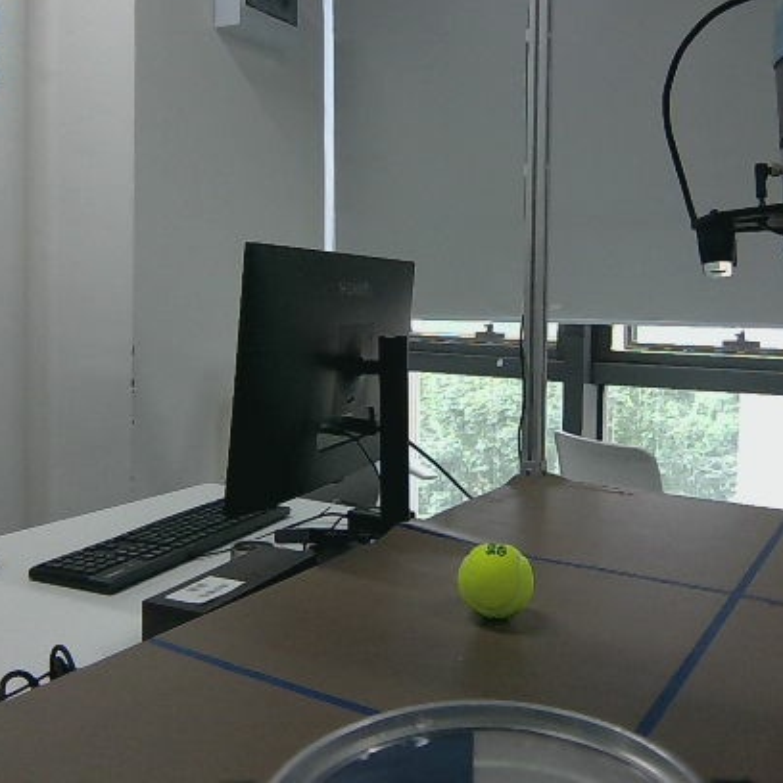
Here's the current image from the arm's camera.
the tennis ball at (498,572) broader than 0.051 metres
Yep.

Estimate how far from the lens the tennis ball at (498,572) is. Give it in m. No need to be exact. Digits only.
0.79

